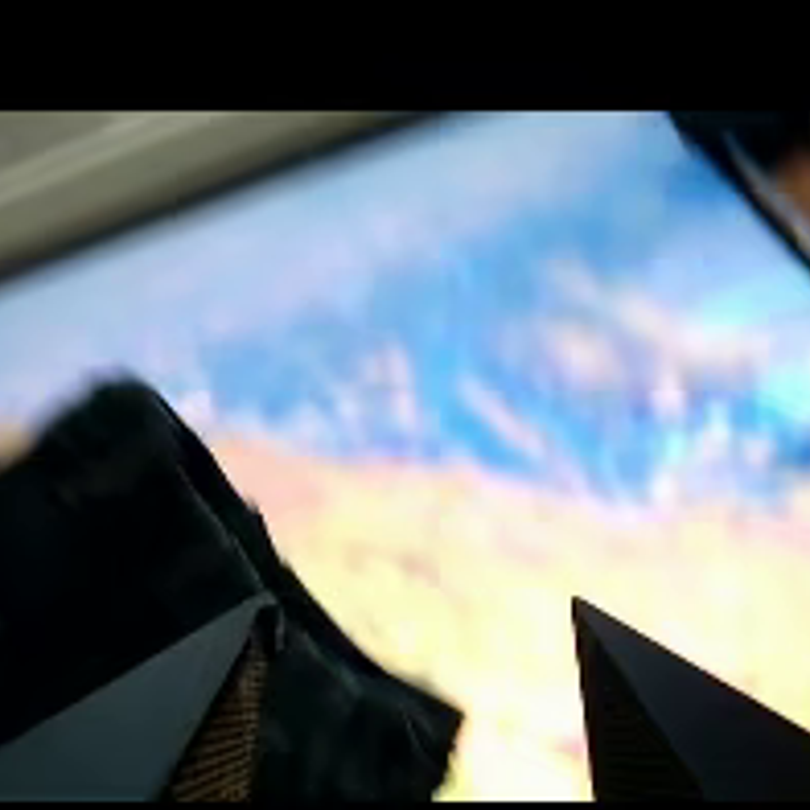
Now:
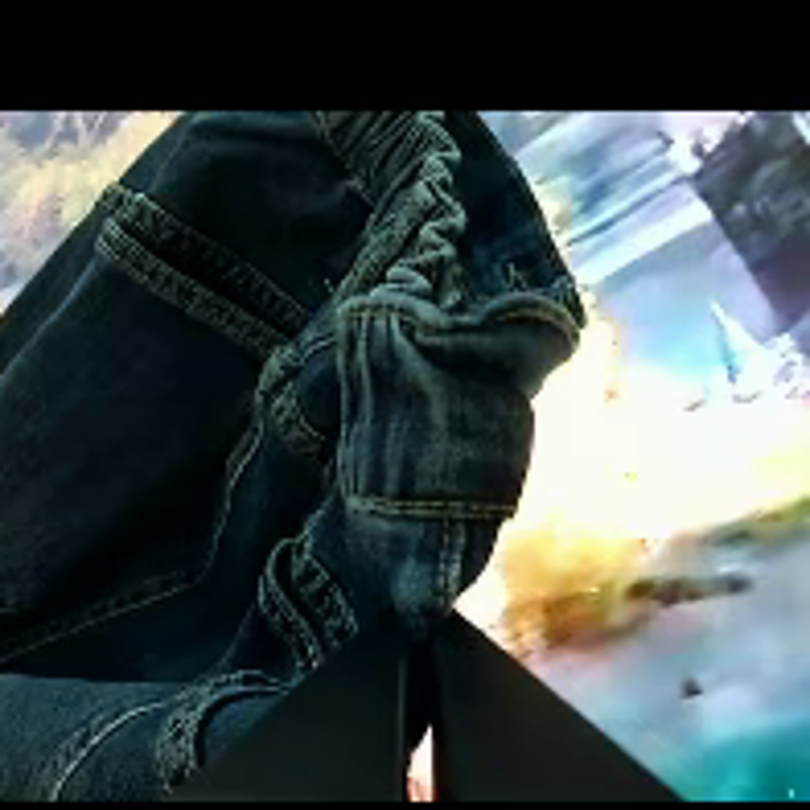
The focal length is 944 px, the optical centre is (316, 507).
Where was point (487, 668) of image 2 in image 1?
on the gripper
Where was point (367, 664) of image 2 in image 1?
on the gripper
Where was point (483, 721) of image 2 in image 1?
on the gripper
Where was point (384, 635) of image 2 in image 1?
on the gripper
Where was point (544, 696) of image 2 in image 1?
on the gripper
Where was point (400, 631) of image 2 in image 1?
on the gripper
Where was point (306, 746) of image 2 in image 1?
on the gripper
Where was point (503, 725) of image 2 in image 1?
on the gripper
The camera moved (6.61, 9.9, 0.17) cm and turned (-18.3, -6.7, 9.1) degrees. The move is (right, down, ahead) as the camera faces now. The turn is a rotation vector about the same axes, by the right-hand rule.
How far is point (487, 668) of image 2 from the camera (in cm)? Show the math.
In image 1: it moves with the camera, so can't triangulate
Depth ≈ 13.2 cm
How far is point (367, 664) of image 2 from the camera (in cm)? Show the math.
In image 1: it moves with the camera, so can't triangulate
Depth ≈ 13.3 cm
